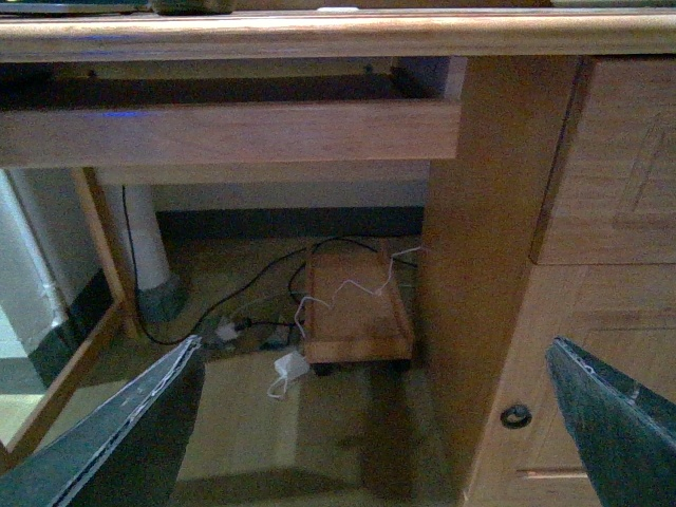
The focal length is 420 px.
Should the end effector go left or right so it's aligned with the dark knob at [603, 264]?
right
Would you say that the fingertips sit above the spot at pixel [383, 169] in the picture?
no
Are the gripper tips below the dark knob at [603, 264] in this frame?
yes
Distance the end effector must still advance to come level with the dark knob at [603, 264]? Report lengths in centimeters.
approx. 29.9 cm
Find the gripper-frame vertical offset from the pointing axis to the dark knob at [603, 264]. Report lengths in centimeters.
15.4 cm down
